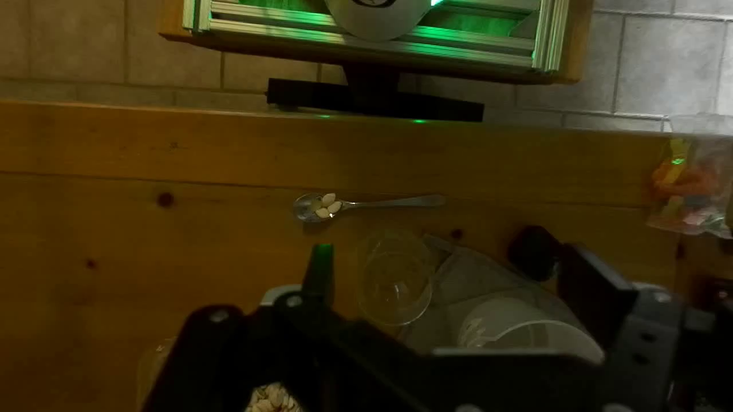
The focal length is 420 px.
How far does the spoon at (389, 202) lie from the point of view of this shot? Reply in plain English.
The camera sees the spoon at (389, 202) at a depth of 0.472 m.
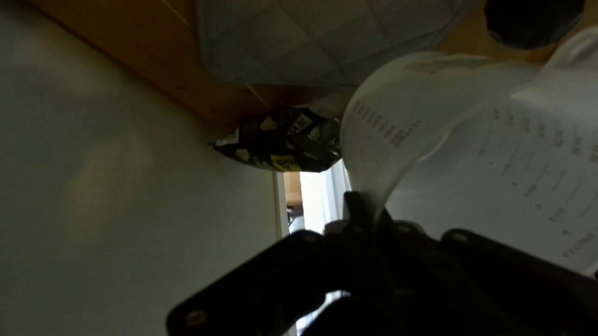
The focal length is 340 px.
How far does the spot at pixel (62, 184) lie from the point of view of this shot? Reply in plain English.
The camera sees the spot at pixel (62, 184) at a depth of 0.275 m.
